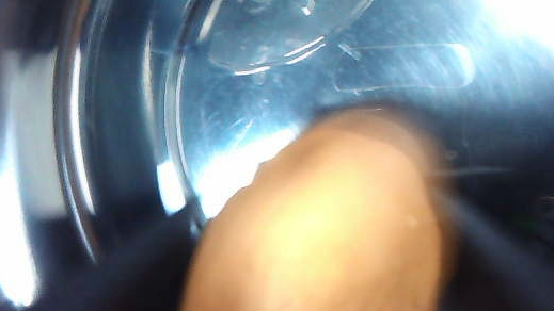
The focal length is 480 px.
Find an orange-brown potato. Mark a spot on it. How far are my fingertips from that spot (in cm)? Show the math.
Where the fingertips would meet: pixel (318, 207), depth ≈ 12.3 cm
Orange-brown potato: pixel (307, 263), depth ≈ 8.1 cm
Ahead = object depth − fingertip depth = 8.1 − 12.3 = -4.2 cm
Right of the fingertips ≈ -0.2 cm
Down from the fingertips ≈ -0.1 cm
Distance = √(ahead² + right² + down²) = √((-4.2)² + (-0.2)² + (-0.1)²) = 4.2 cm
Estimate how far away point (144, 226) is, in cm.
15.1
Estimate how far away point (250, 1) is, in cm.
15.5
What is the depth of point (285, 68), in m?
0.154
